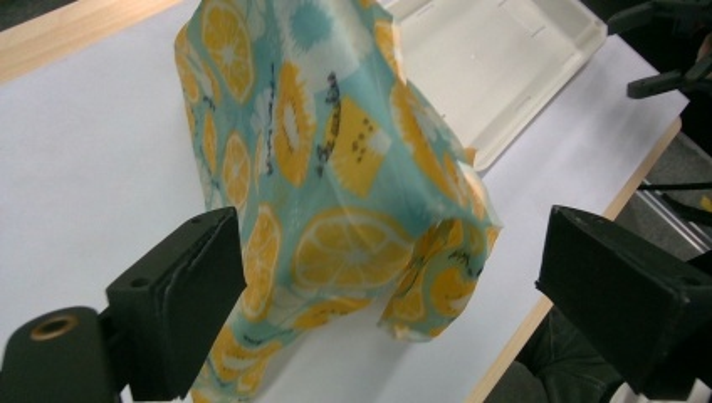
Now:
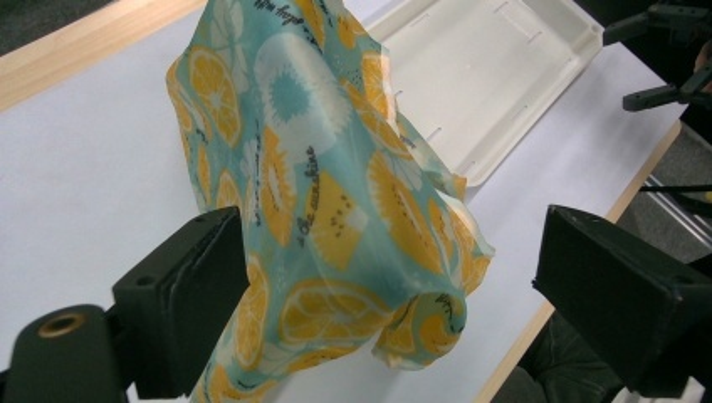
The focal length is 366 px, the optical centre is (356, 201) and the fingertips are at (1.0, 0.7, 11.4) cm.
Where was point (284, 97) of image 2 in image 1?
[305, 26]
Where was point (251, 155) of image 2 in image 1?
[263, 106]
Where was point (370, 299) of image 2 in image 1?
[391, 228]
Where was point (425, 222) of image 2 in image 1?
[442, 168]
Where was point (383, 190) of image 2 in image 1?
[406, 116]
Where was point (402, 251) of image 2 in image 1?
[425, 175]
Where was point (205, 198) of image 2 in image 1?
[210, 170]
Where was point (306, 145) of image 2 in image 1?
[328, 71]
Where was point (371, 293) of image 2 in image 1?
[393, 219]
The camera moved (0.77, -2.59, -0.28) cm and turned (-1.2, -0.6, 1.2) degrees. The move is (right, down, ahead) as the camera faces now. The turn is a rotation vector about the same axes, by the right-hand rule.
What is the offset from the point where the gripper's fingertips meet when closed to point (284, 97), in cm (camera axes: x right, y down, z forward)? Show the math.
Match in image 1: (305, 26)
Lens distortion: small
Corrected for the turn = (305, 26) rotated by (1.2, 0.6, -1.2) degrees = (305, 18)
Shift in y = 18 − 97 = -79 px
Pixels from centre = 18 − 201 = -183 px
Depth = (focal length × move down − pixels from centre × move ahead) ÷ shift = (366 × (-2.59) − (-183) × (-0.28)) ÷ (-79) = (-947.94 − 51.24) ÷ (-79) = -999.18 ÷ (-79) = 12.6 cm
Right of the camera = (x − centre x) × depth ÷ focal length = (284 − 356) × 12.6 ÷ 366 = -2.5 cm
Down from the camera = (y − centre y) × depth ÷ focal length = (97 − 201) × 12.6 ÷ 366 = -3.6 cm
From the fingertips = (right, down, depth) − fingertips = (-2.5, -3.6, 12.6) − (1.0, 0.7, 11.4) = (-3.5, -4.3, 1.2) cm
If I closed now, would that point be between the fingertips? no
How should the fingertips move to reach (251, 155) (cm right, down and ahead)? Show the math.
Match in image 1: (263, 106)
Lens distortion: small
Corrected for the turn = (263, 106) rotated by (1.2, 0.6, -1.2) degrees = (265, 100)
Shift in y = 100 − 155 = -55 px
Pixels from centre = 100 − 201 = -101 px
Depth = (focal length × move down − pixels from centre × move ahead) ÷ shift = (366 × (-2.59) − (-101) × (-0.28)) ÷ (-55) = (-947.94 − 28.28) ÷ (-55) = -976.22 ÷ (-55) = 17.7 cm
Right of the camera = (x − centre x) × depth ÷ focal length = (251 − 356) × 17.7 ÷ 366 = -5.1 cm
Down from the camera = (y − centre y) × depth ÷ focal length = (155 − 201) × 17.7 ÷ 366 = -2.2 cm
From the fingertips = (right, down, depth) − fingertips = (-5.1, -2.2, 17.7) − (1.0, 0.7, 11.4) = (-6.1, -2.9, 6.3) cm
If I closed now, would that point be between the fingertips? no
